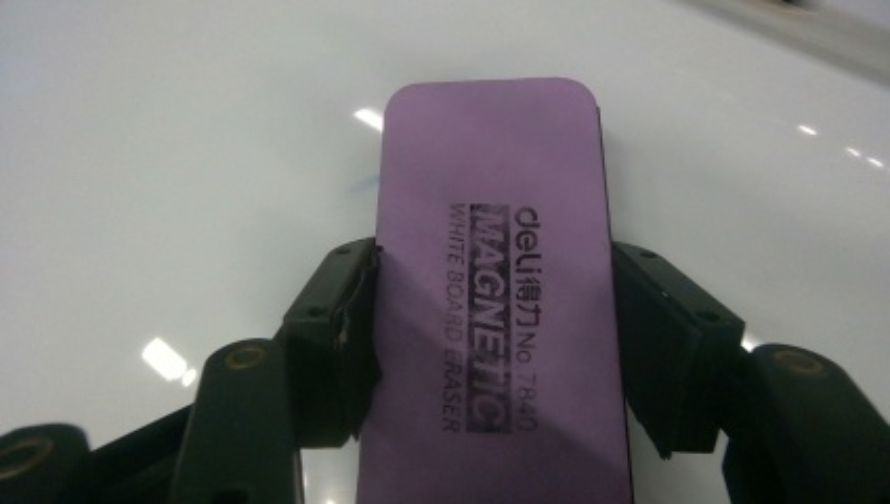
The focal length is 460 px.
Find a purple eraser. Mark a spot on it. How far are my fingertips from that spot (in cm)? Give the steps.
Where the fingertips would meet: at (480, 278), depth: about 11.2 cm
Purple eraser: at (492, 427), depth: about 7.8 cm
Forward = object depth - fingertip depth = 7.8 - 11.2 = -3.4 cm
Right of the fingertips: about -0.1 cm
Down from the fingertips: about 2.4 cm
Distance = sqrt(forward^2 + right^2 + down^2) = sqrt((-3.4)^2 + (-0.1)^2 + 2.4^2) = 4.2 cm
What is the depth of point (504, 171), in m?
0.090
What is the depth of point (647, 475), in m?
0.107
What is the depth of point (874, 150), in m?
0.125
